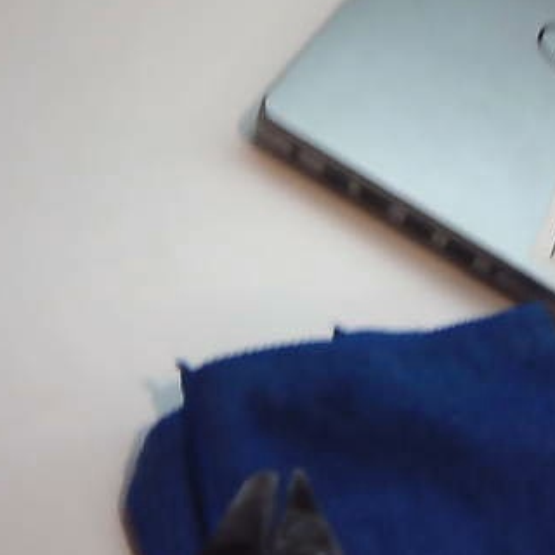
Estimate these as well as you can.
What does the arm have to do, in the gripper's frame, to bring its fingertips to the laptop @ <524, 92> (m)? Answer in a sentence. It's 0.092 meters to the right, 0.071 meters down and 0.310 meters forward in the gripper's frame.
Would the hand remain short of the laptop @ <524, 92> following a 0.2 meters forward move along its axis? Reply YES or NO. YES
